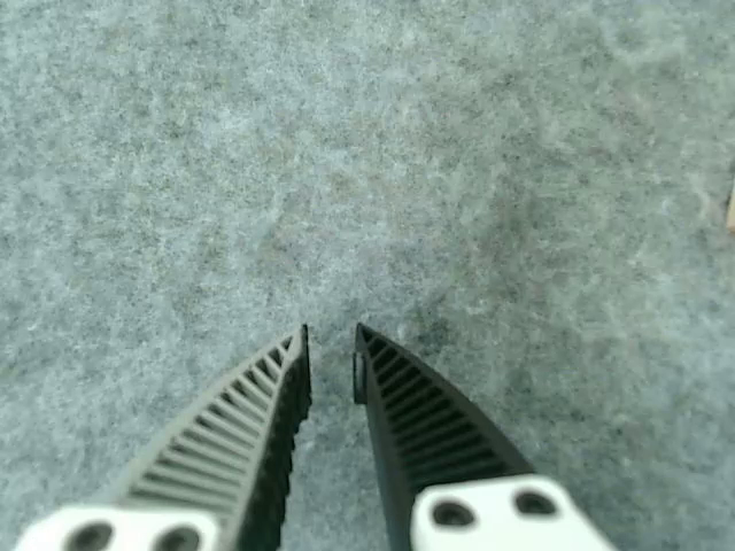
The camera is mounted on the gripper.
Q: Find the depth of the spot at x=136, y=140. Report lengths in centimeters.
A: approximately 15.5 centimetres
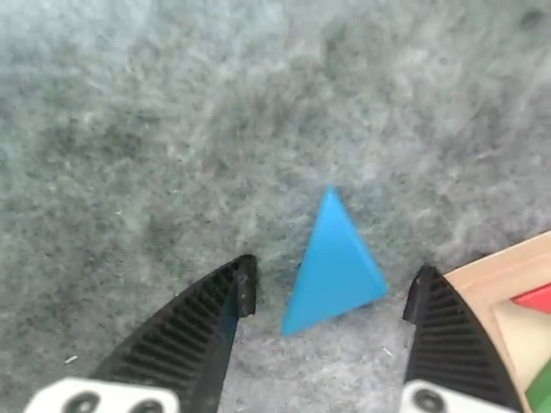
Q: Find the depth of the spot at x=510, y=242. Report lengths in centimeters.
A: approximately 11.9 centimetres
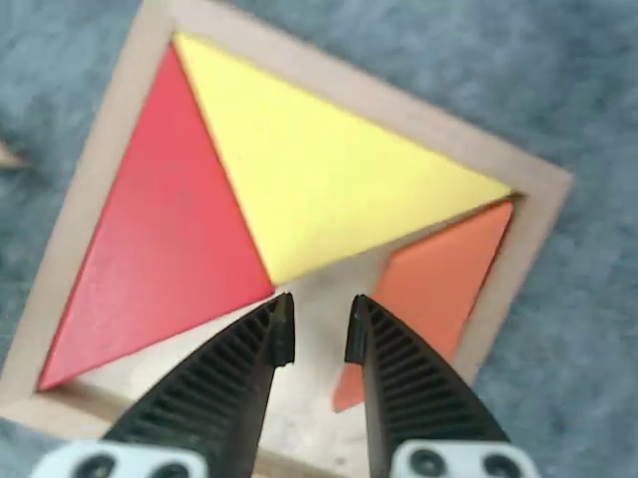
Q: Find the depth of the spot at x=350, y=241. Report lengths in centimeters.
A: approximately 13.7 centimetres
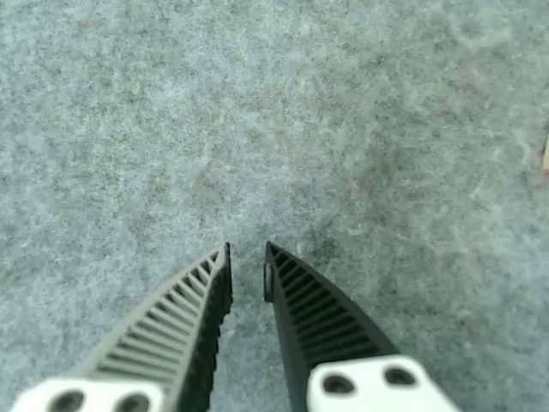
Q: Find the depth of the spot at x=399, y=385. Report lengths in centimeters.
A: approximately 7.4 centimetres
